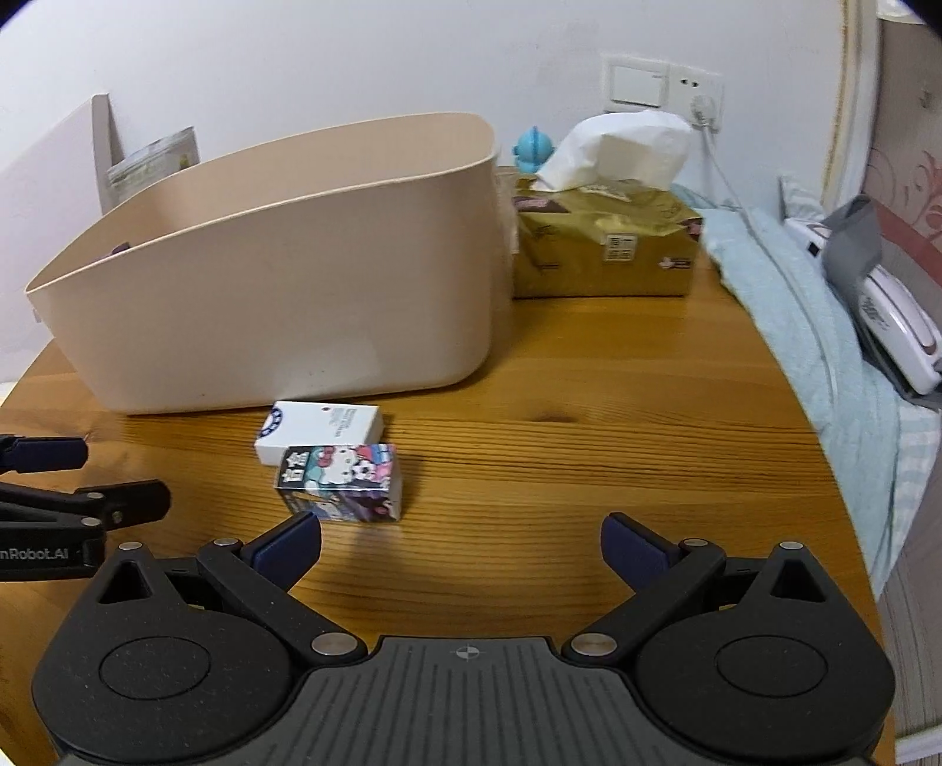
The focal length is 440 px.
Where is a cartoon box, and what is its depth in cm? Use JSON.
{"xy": [345, 482], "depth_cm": 16.8}
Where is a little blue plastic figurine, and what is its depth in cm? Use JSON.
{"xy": [534, 147], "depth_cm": 43.6}
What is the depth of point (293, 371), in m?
0.205
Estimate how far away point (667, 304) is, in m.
0.281
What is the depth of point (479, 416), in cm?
21.9
